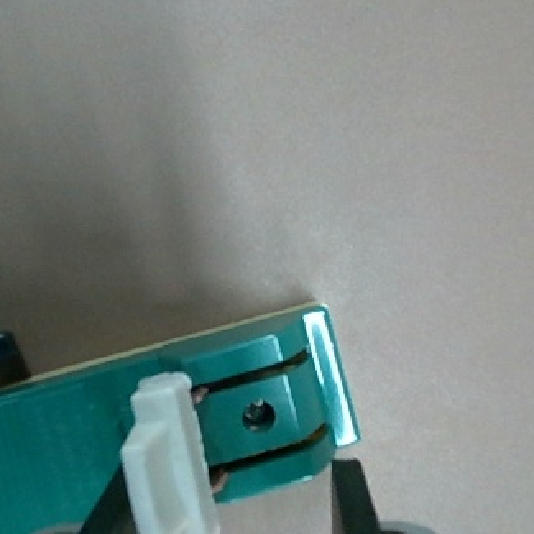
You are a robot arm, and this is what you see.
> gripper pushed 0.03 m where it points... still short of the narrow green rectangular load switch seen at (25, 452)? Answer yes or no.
No.
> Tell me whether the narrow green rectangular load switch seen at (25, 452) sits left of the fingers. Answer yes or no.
Yes.
